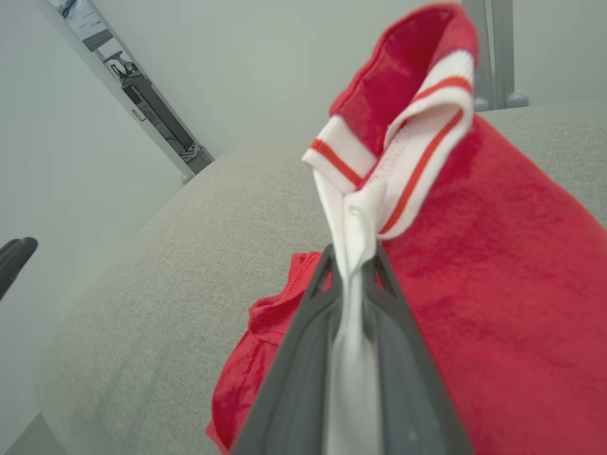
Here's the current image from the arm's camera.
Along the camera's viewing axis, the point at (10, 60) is 70.1 cm out.
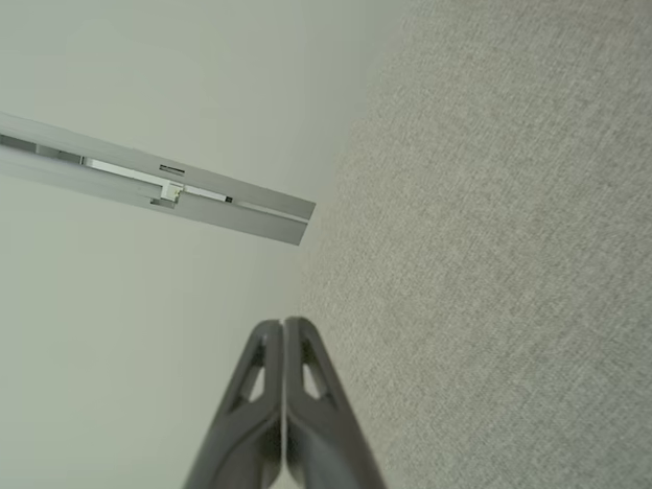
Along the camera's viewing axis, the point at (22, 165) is 69.3 cm out.
